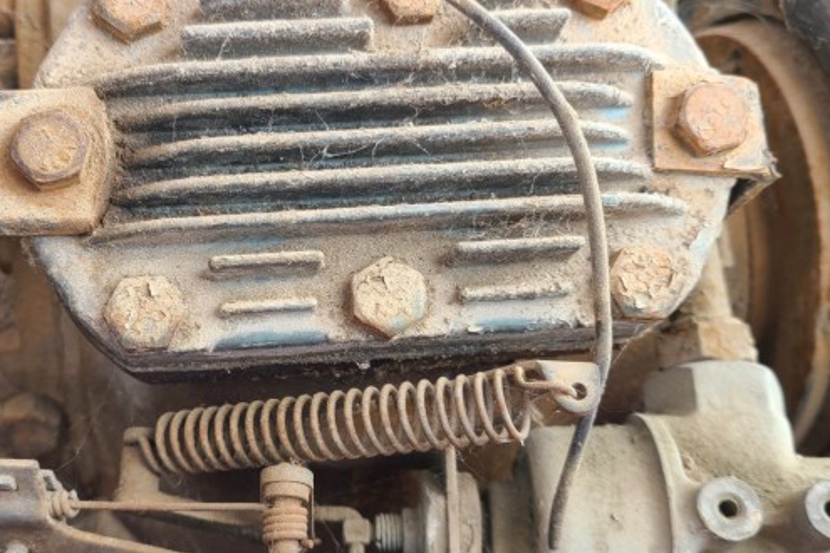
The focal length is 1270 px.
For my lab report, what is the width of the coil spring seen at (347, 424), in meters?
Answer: About 0.016 m
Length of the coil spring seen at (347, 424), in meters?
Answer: About 0.103 m
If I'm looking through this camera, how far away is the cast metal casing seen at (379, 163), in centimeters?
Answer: About 31.4 cm
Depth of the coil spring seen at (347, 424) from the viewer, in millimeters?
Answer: About 297 mm
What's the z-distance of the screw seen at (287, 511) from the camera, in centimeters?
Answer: About 29.6 cm
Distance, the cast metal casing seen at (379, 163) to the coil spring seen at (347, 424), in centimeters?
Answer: About 6.6 cm
